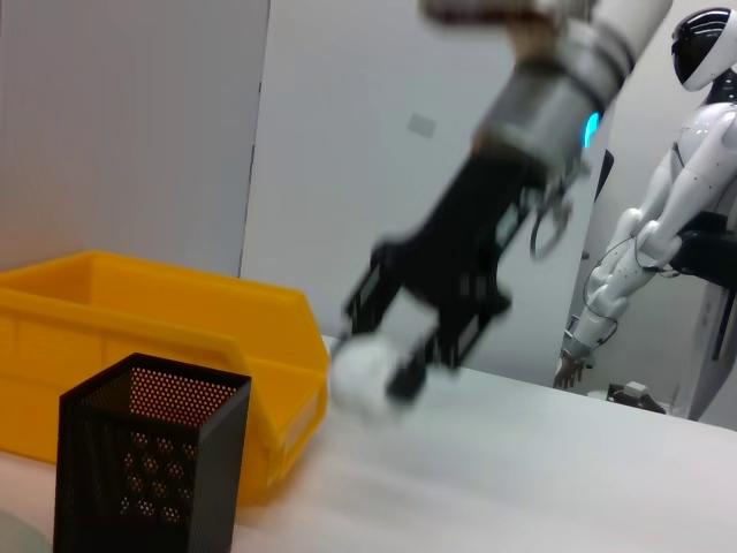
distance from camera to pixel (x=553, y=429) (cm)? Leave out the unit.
65.6
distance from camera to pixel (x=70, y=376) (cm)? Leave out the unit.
44.7
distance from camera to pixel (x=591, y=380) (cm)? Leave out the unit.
248.2
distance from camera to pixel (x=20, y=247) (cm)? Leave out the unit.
49.7
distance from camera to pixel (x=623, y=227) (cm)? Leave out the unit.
207.2
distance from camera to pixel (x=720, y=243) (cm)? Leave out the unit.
179.1
